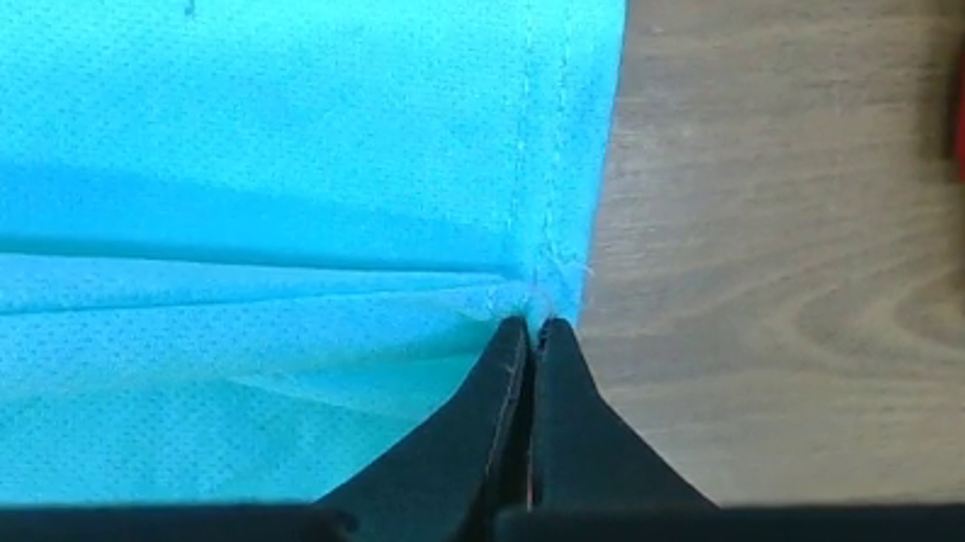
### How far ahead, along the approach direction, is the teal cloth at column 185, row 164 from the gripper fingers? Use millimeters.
26 mm

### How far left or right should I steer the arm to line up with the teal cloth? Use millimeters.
left by 57 mm

